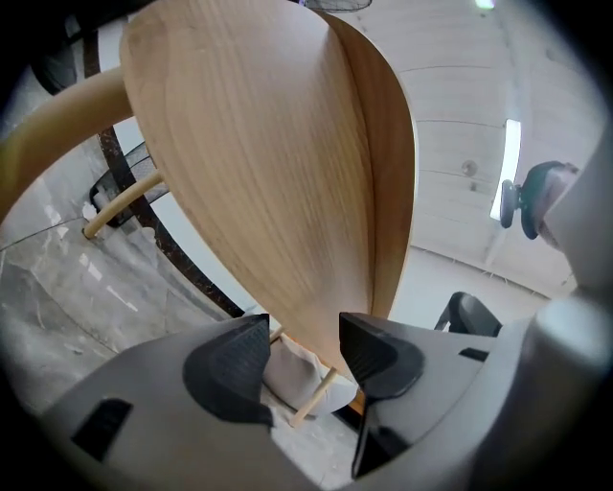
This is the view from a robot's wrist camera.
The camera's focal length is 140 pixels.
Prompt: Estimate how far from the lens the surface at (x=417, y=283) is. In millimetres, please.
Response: 1818 mm

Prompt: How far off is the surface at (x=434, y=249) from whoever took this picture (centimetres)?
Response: 198.3 cm

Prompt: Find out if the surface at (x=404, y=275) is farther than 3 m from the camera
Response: no

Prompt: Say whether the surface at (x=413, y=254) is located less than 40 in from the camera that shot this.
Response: no

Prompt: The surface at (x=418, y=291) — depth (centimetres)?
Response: 173.6 cm

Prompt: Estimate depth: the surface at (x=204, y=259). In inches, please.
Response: 32.4 in

